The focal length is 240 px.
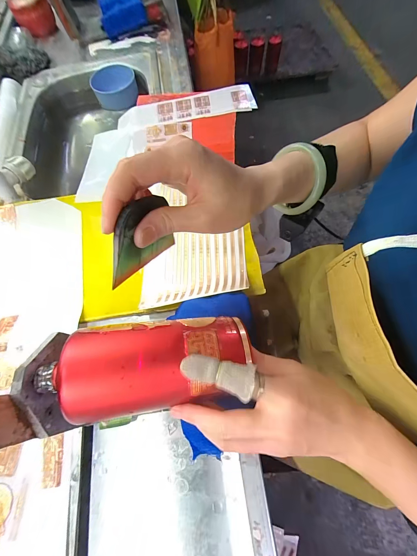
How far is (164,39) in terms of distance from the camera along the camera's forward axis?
0.665 m

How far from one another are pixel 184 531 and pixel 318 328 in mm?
283

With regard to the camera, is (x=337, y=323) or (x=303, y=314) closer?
(x=337, y=323)

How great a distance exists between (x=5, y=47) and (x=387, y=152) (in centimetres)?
92.3

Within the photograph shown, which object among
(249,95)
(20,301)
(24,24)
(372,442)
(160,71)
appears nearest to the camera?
(372,442)

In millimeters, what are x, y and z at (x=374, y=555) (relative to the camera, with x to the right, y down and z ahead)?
(463, 773, 673)

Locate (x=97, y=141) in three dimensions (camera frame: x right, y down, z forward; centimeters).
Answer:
(-23.5, -28.9, 51.1)

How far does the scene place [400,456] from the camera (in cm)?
20.5

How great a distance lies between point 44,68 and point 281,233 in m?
0.794

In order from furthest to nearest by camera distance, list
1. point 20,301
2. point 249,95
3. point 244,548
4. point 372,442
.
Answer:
1. point 249,95
2. point 20,301
3. point 244,548
4. point 372,442

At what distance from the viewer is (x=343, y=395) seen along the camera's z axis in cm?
22.1

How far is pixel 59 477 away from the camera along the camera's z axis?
284 millimetres

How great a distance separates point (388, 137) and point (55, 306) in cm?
50.1

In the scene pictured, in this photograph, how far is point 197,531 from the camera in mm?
261

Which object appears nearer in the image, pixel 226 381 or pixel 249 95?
pixel 226 381

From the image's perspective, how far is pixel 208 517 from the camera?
265 millimetres

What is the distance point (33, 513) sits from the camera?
27.5 centimetres

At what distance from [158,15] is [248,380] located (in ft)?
3.143

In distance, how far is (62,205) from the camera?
437mm

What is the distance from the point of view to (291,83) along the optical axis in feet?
5.768

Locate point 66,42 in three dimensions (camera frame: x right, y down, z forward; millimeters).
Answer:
(-420, -694, 710)

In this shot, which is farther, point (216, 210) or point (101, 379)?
point (101, 379)

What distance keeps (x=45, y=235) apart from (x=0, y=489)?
35.4cm
